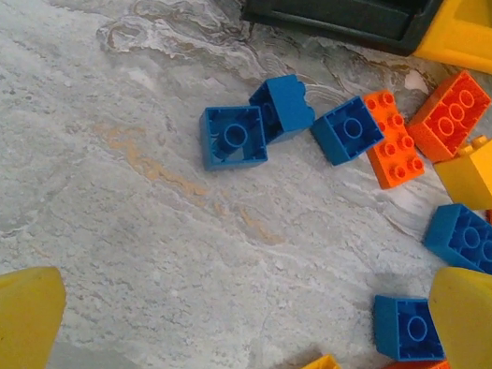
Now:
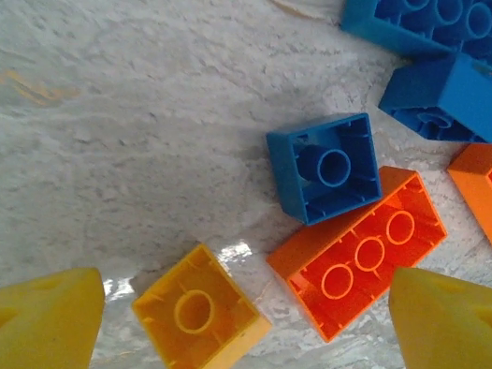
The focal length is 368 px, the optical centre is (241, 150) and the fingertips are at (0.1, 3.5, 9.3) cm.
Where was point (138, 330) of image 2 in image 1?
out of view
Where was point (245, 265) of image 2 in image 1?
out of view
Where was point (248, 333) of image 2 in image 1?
out of view
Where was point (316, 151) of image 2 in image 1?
[407, 314]
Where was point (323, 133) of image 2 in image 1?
[410, 304]
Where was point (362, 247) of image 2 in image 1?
out of view
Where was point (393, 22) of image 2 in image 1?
[457, 251]
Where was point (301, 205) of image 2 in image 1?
[398, 345]
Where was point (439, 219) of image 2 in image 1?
out of view
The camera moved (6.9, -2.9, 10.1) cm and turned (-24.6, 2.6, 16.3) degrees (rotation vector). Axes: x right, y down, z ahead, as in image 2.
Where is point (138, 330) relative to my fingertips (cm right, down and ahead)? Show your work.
In image 1: out of view, so can't triangulate
Depth by eye ≈ 13.1 cm
Right of the camera = (x - centre x) * depth / focal length = (138 - 241) * 13.1 / 368 = -3.7 cm
Down from the camera = (y - centre y) * depth / focal length = (330 - 150) * 13.1 / 368 = 6.4 cm
Offset = (right, down, depth) - fingertips = (-3.7, 6.4, 13.1) - (0.1, 3.5, 9.3) = (-3.8, 2.9, 3.8) cm
Between the fingers? no
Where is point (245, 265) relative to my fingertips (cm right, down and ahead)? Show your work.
In image 1: out of view, so can't triangulate
Depth by eye ≈ 14.2 cm
Right of the camera = (x - centre x) * depth / focal length = (245 - 241) * 14.2 / 368 = 0.2 cm
Down from the camera = (y - centre y) * depth / focal length = (265 - 150) * 14.2 / 368 = 4.4 cm
Offset = (right, down, depth) - fingertips = (0.2, 4.4, 14.2) - (0.1, 3.5, 9.3) = (0.1, 0.9, 4.9) cm
Between the fingers? no
